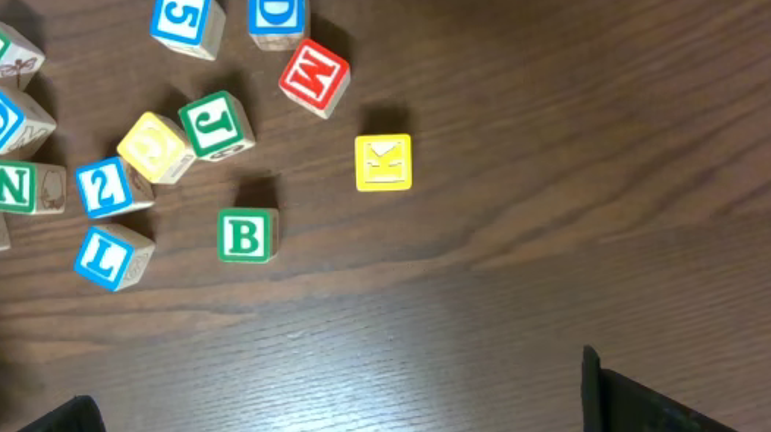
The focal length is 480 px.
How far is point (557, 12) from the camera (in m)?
0.276
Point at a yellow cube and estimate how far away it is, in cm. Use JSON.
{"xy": [384, 150], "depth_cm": 26.2}
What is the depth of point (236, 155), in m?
0.299
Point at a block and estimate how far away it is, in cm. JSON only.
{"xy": [315, 76], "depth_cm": 26.0}
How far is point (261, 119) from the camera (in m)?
0.296
